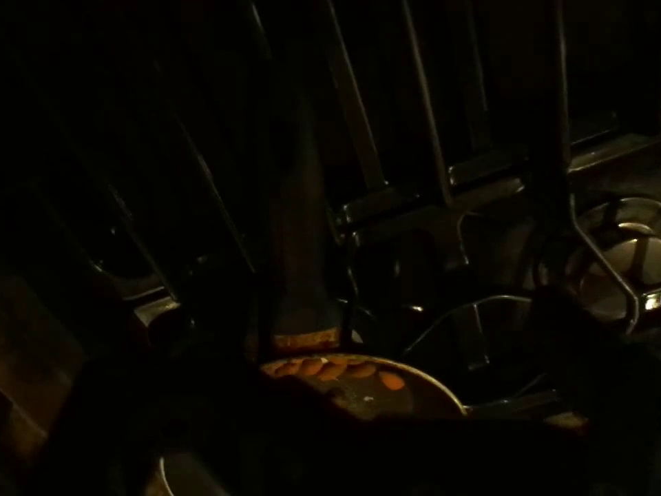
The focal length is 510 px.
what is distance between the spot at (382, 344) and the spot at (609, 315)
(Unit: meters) 0.165
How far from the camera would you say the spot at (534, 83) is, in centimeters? 28.1
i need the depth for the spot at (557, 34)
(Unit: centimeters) 23.8
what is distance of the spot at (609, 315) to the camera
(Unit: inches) 14.8
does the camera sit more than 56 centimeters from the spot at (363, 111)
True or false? false
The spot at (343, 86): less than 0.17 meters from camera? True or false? false
